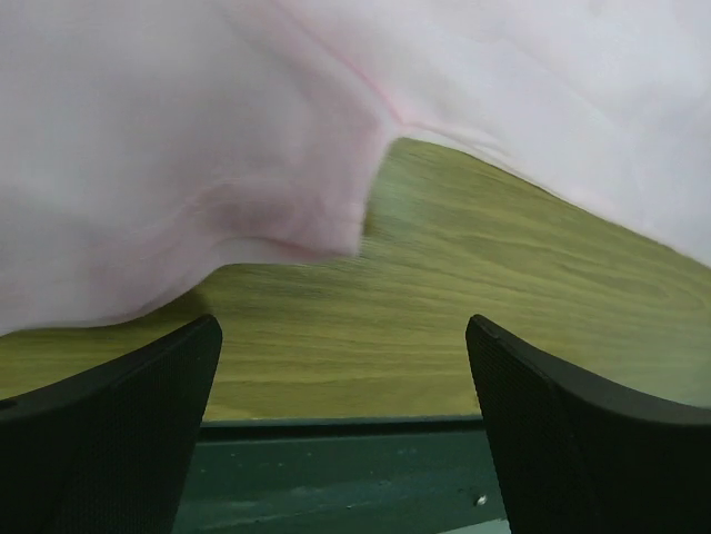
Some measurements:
distance the pink sleeve at column 222, row 167 to pixel column 448, row 76:
3.1 inches
the pink sleeve at column 222, row 167 depth from viewpoint:
5.1 inches
farther-by pixel column 629, row 27 vs pixel column 464, row 29:
1.0 inches
camera-to-pixel column 46, row 456 distance:
2.7 inches
proximity winner pixel column 396, row 516 vs pixel column 448, row 76:
pixel column 448, row 76
pixel column 412, row 487 camera depth:
11.8 inches
